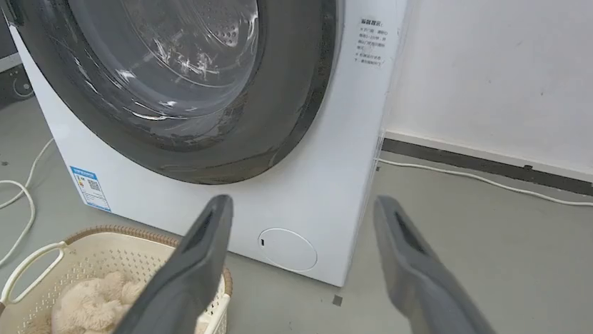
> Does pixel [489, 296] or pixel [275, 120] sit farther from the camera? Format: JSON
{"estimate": "pixel [489, 296]"}
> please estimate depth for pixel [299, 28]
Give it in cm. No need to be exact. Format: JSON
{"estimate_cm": 36}
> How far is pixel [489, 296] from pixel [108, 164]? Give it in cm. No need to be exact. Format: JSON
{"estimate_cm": 78}
